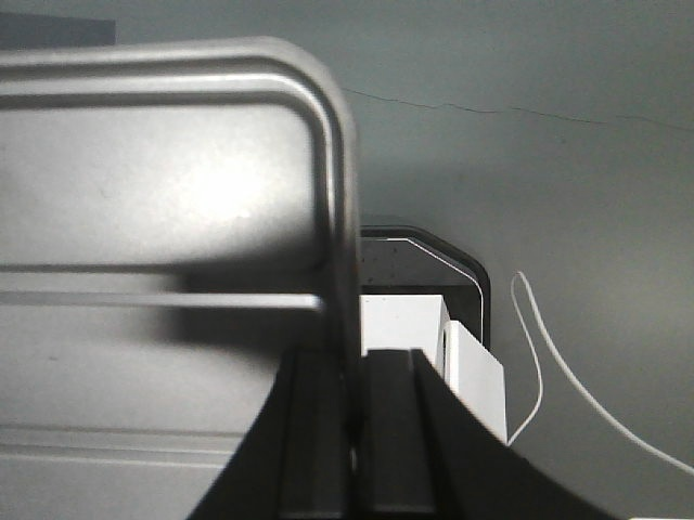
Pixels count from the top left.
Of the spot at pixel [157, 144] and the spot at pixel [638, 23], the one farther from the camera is the spot at pixel [638, 23].
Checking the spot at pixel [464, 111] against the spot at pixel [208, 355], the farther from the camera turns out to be the spot at pixel [464, 111].
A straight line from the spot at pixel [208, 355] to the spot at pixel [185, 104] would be 2.5 in long.
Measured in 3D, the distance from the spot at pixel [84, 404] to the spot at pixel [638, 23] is 41.7 in.
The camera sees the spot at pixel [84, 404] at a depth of 6.0 in.
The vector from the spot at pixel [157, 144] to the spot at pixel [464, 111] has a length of 33.4 in.
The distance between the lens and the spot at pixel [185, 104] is 4.9 in.
